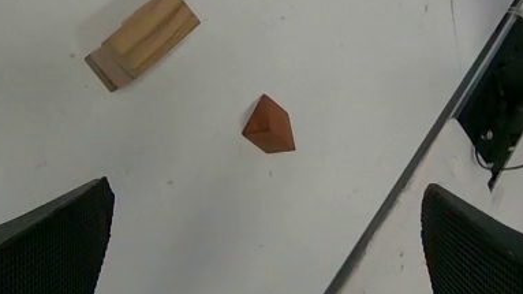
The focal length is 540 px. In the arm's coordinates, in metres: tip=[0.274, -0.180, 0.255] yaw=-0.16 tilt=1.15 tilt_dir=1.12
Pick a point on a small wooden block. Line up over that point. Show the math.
Small wooden block: pixel (266, 130)
Spot straight below the gripper: (73, 207)
Offset right in the image ≈ 0.129 m
Offset up in the image ≈ 0.060 m
Image right, in the arm's axes = (cos(yaw), sin(yaw)) = (cos(-0.16), sin(-0.16)) = (0.987, -0.159)
Image up, in the arm's axes = (-sin(yaw), cos(yaw)) = (0.159, 0.987)
Move = offset right · image right + offset up · image up = 0.129 · (0.987, -0.159) + 0.060 · (0.159, 0.987) = (0.137, 0.039) m
Goal = tip + move = (0.274, -0.180) + (0.137, 0.039) = (0.411, -0.141) m
Distance to move = √(0.137² + 0.039²) = 0.142 m
Lined up to begin with (within 0.02 m)? 0.142 ≥ 0.02, so no
